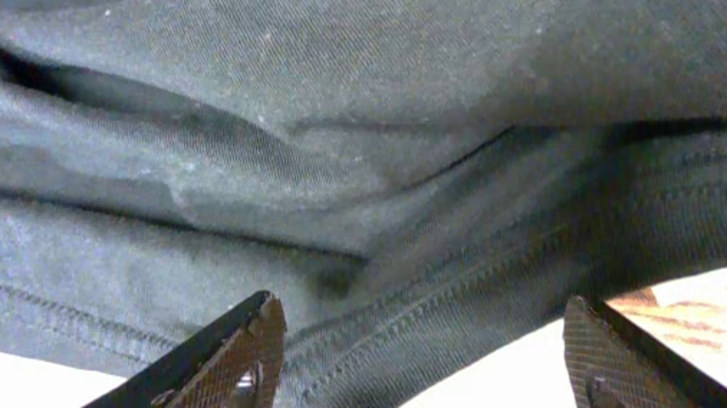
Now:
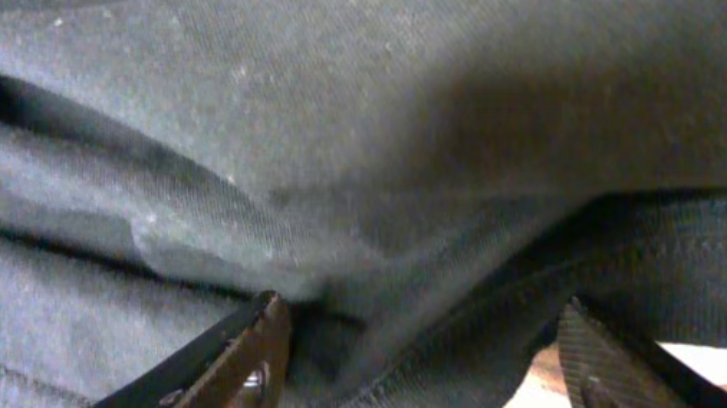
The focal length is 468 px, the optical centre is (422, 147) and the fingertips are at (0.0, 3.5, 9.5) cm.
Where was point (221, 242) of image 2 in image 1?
[249, 183]
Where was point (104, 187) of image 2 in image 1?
[149, 144]
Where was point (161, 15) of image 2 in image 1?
out of view
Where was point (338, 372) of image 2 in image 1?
[348, 291]
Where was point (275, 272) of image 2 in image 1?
[293, 211]
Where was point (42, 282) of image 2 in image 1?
[100, 235]
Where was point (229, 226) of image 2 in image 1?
[254, 169]
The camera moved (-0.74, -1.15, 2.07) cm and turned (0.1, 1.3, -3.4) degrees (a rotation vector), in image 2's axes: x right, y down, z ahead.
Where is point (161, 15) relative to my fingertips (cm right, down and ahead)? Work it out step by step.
Same point in image 1: out of view, so can't triangulate
Depth by eye ≈ 8.7 cm
Right of the camera = (x - centre x) · depth / focal length = (161 - 422) · 8.7 / 468 = -4.9 cm
Down from the camera = (y - centre y) · depth / focal length = (15 - 147) · 8.7 / 468 = -2.5 cm
Offset = (right, down, depth) - fingertips = (-4.9, -2.5, 8.7) - (0.0, 3.5, 9.5) = (-4.9, -6.0, -0.8) cm
If I closed now, would that point be between the fingertips? no
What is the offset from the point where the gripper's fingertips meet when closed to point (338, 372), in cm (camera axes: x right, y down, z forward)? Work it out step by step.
Same point in image 1: (348, 291)
Lens distortion: small
Corrected for the turn = (348, 291) rotated by (-0.1, -1.3, 3.4) degrees = (329, 288)
Disparity in y = 288 - 372 = -84 px
Pixels from centre = 288 - 147 = 141 px
Depth = (focal length · move down - pixels from centre · move ahead) / disparity = (468 · (-1.15) - 141 · 2.07) / (-84) = (-538.2 - 291.87) / (-84) = -830.07 / (-84) = 9.9 cm
Right of the camera = (x - centre x) · depth / focal length = (338 - 422) · 9.9 / 468 = -1.8 cm
Down from the camera = (y - centre y) · depth / focal length = (372 - 147) · 9.9 / 468 = 4.8 cm
Offset = (right, down, depth) - fingertips = (-1.8, 4.8, 9.9) - (0.0, 3.5, 9.5) = (-1.8, 1.3, 0.4) cm
If I closed now, would that point be between the fingertips? maybe
